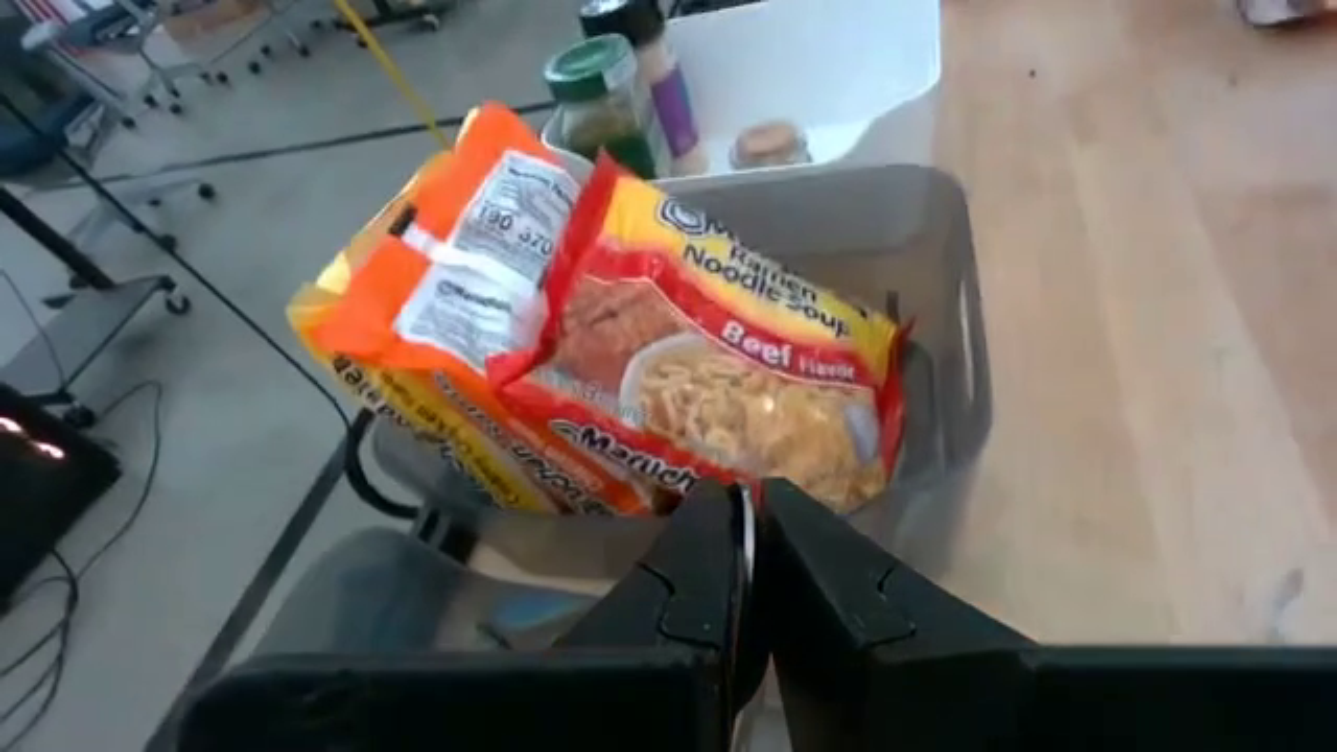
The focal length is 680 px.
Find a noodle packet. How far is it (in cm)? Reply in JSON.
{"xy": [702, 368], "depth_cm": 22.1}
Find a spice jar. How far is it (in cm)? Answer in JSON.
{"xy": [606, 111], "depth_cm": 32.3}
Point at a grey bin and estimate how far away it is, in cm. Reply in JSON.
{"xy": [865, 226], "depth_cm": 25.9}
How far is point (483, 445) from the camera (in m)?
0.228
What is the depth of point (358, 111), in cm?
315.4
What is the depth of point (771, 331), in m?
0.239
